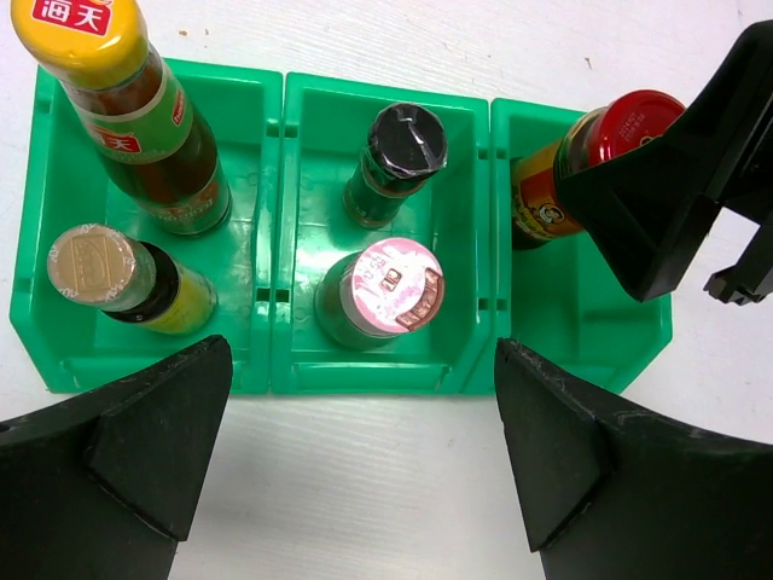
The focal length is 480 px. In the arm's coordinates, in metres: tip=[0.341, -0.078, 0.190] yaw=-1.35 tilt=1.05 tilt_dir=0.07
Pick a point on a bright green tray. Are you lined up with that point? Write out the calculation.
Bright green tray: pixel (288, 163)
Where the gripper would land if it went straight down: (313, 356)
Error right in the image ≈ -0.020 m
Error up in the image ≈ 0.101 m
Image right, in the arm's axes = (cos(yaw), sin(yaw)) = (cos(-1.35), sin(-1.35)) = (0.219, -0.976)
Image up, in the arm's axes = (-sin(yaw), cos(yaw)) = (0.976, 0.219)
Move = error right * image right + error up * image up = -0.020 * (0.219, -0.976) + 0.101 * (0.976, 0.219) = (0.094, 0.042) m
New position = tip + move = (0.341, -0.078) + (0.094, 0.042) = (0.435, -0.036) m
Length of the move = sqrt(0.094^2 + 0.042^2) = 0.103 m
Lined up (within 0.02 m)? 0.103 >= 0.02, so no
